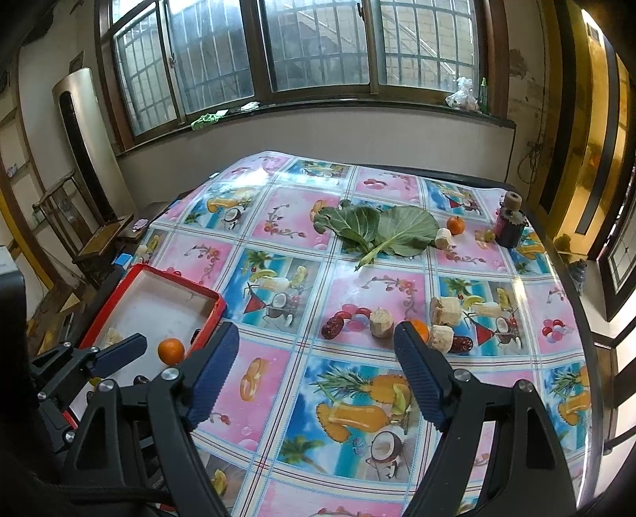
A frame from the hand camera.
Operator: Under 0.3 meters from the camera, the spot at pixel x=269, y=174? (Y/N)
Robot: N
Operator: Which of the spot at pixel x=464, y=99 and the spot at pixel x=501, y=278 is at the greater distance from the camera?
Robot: The spot at pixel x=464, y=99
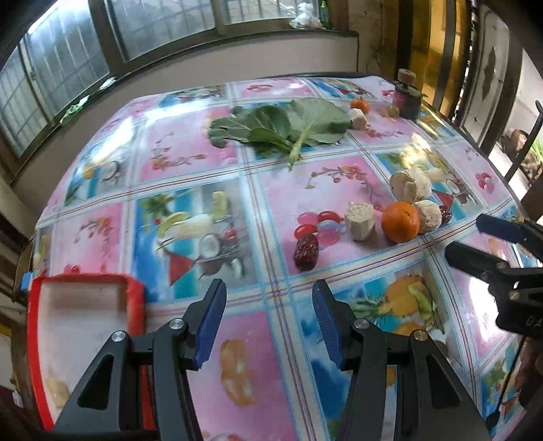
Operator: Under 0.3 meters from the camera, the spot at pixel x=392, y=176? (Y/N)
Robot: Y
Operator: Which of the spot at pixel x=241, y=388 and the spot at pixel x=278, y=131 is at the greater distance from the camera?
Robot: The spot at pixel x=278, y=131
